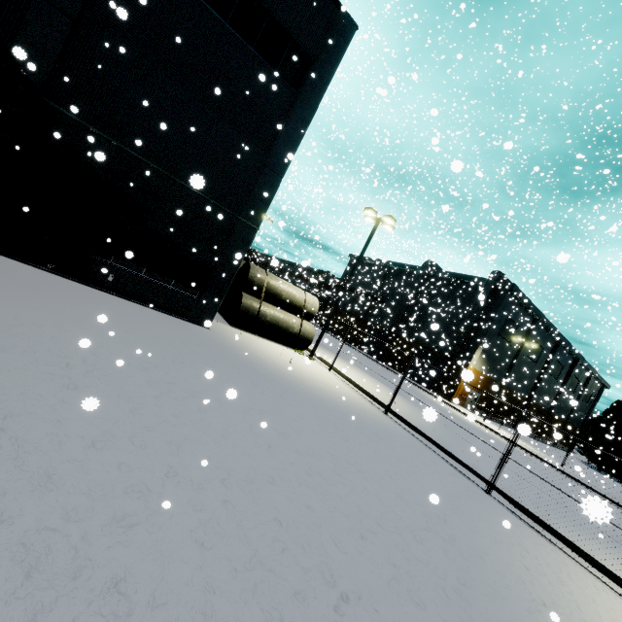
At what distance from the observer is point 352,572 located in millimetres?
4234

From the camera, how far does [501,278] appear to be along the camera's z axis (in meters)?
37.7

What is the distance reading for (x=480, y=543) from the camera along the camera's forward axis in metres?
6.83

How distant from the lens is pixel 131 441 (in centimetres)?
462

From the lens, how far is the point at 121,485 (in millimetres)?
3812

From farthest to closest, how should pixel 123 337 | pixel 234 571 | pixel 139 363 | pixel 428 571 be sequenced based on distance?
1. pixel 123 337
2. pixel 139 363
3. pixel 428 571
4. pixel 234 571

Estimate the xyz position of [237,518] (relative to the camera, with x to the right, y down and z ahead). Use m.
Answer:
(-0.99, 2.80, 4.19)

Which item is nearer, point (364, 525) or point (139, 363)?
point (364, 525)

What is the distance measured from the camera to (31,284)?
8.91 metres

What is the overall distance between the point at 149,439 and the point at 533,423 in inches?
2510

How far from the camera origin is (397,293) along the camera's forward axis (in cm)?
5012

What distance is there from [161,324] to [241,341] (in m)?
4.27

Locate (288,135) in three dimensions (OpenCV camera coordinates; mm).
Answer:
(-1000, -7681, 13617)

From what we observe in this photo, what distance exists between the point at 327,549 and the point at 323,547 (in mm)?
61

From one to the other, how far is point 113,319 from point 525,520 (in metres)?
14.2

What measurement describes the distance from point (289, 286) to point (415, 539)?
15.8 meters

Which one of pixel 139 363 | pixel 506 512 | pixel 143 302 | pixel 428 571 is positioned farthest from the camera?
pixel 143 302

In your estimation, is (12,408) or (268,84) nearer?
(12,408)

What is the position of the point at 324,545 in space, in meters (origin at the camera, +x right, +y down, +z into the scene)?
(0.19, 3.38, 4.48)

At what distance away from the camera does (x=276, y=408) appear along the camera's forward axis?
8.72 meters

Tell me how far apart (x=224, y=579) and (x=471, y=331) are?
40844mm

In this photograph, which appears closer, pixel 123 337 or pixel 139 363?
pixel 139 363

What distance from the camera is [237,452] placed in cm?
570
